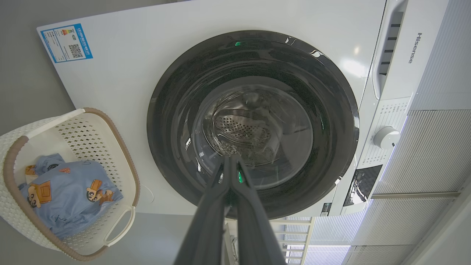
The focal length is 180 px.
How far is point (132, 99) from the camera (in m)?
0.393
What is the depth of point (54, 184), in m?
0.326
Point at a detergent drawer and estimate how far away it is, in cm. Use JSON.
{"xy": [390, 48], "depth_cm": 31.0}
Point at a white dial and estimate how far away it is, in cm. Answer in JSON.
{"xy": [386, 137], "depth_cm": 39.0}
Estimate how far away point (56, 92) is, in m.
0.398
